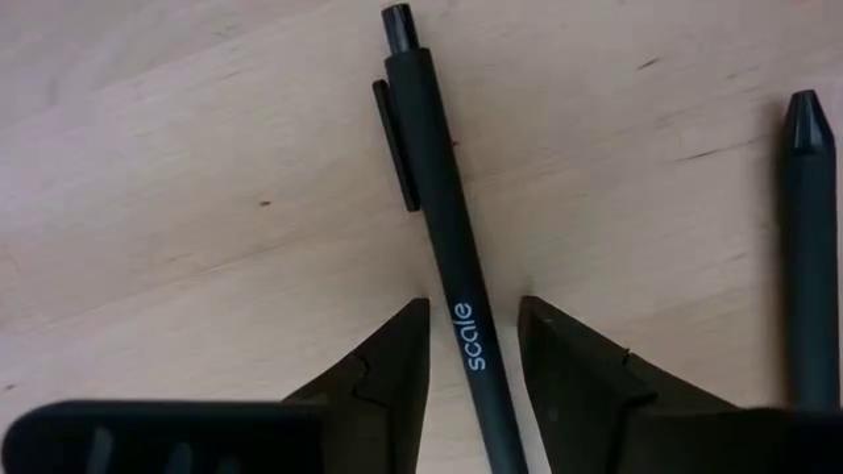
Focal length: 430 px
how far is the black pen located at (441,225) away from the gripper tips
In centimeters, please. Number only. 2.7
